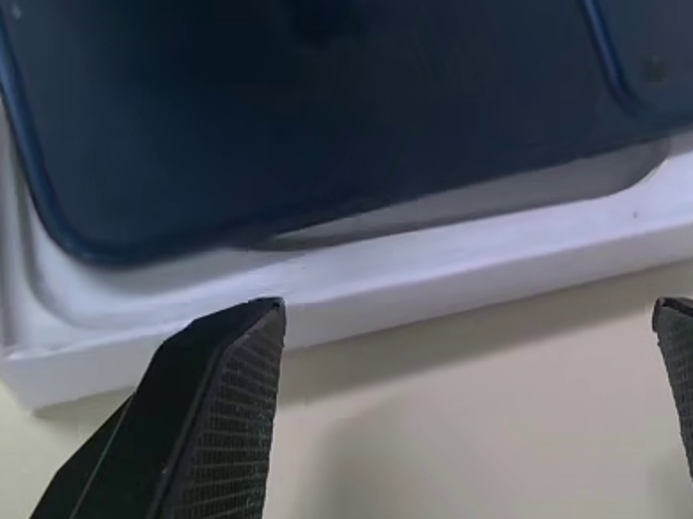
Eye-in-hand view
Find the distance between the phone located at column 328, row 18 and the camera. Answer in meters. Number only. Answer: 0.140
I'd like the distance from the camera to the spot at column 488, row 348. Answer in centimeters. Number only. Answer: 14.7
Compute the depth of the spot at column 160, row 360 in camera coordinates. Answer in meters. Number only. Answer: 0.076
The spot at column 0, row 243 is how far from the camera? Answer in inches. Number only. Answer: 5.3
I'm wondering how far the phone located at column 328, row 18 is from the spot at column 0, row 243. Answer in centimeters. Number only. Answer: 7.5
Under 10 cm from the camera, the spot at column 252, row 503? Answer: yes
